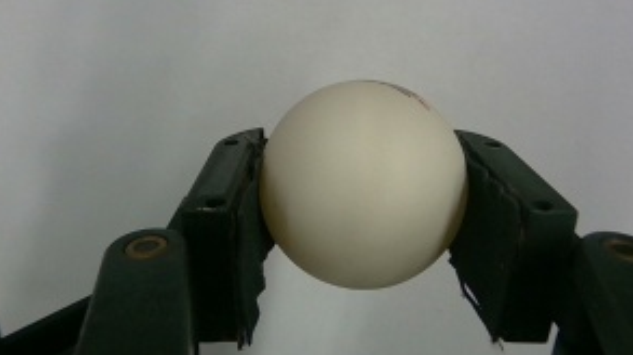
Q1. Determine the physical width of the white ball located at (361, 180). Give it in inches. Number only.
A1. 1.3

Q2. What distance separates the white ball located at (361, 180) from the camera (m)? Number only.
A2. 0.069

